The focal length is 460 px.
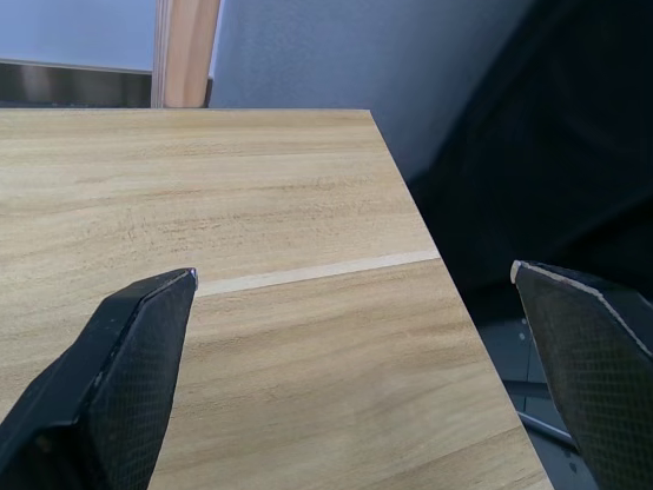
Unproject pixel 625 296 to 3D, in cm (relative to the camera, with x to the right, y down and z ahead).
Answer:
(5.0, 0.9, 7.7)

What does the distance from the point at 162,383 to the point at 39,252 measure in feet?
0.47

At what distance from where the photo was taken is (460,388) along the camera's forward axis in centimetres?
21.7

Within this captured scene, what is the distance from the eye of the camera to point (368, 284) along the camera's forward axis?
0.24 metres

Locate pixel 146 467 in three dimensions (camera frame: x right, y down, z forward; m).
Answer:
(-0.030, 0.036, 0.076)

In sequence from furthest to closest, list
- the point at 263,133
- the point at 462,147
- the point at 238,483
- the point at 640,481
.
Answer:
the point at 462,147 > the point at 263,133 > the point at 238,483 > the point at 640,481

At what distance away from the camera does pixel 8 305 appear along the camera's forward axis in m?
0.17

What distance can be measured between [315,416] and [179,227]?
0.11 metres

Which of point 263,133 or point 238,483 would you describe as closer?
point 238,483

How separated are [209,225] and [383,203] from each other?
0.344ft

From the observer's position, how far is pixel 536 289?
0.10 metres

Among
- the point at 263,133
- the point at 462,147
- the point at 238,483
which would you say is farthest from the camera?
the point at 462,147

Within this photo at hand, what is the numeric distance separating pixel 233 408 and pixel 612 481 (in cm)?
13.6

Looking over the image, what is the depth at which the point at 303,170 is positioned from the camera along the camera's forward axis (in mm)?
272

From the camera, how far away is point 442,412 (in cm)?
20.6

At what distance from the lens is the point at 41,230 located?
0.648ft

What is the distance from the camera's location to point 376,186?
28.2cm

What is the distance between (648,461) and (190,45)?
29.6cm

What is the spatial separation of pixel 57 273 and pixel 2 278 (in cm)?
1.9

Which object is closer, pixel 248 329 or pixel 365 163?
pixel 248 329

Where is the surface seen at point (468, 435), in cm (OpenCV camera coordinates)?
(6.2, 8.3, 20.4)

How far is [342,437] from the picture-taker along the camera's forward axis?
0.615ft
